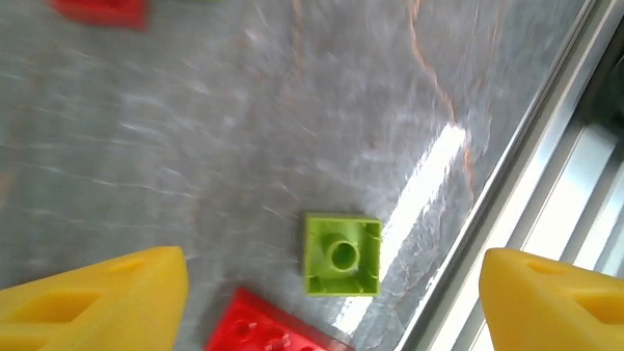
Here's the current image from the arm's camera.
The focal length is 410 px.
the metal rail at <561, 145> horizontal side vs hand = right
the red plate at <275, 341> horizontal side vs hand = left
gripper approach offset of the metal rail at <561, 145> (inches) = 4.7
the red plate at <275, 341> vert. offset from the gripper axis, wrist cam (inches; positive means down) = +3.3
the upturned lime brick at <343, 253> side-to-side offset relative to the gripper (inches; count right as positive) = +0.2
lens-to-red plate at <275, 341> distance (inches) = 6.6
